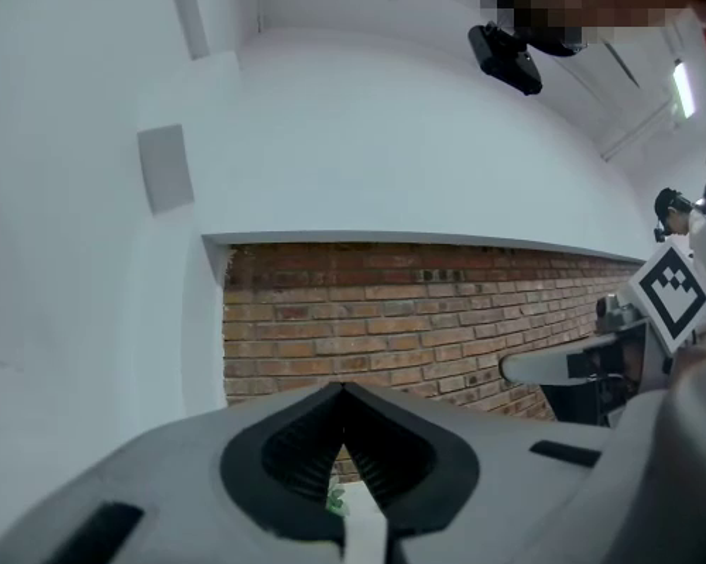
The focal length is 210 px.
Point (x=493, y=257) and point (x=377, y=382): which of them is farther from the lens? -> Out of point (x=493, y=257) and point (x=377, y=382), the one further from the camera is point (x=493, y=257).
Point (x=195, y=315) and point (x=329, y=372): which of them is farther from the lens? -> Out of point (x=195, y=315) and point (x=329, y=372), the one further from the camera is point (x=329, y=372).
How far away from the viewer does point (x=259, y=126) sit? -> Measured from the camera, point (x=259, y=126) is 24.1 inches away.
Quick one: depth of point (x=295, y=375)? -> The depth at point (x=295, y=375) is 24.3 inches.
